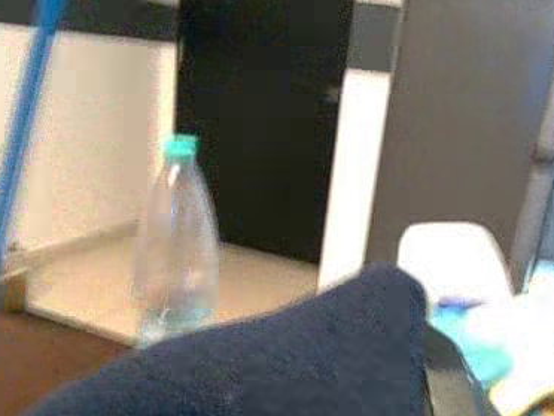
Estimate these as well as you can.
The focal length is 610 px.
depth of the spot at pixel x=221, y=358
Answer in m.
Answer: 0.072m
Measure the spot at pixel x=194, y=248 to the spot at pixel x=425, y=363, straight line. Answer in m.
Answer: 0.513m
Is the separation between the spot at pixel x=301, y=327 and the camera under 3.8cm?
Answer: No
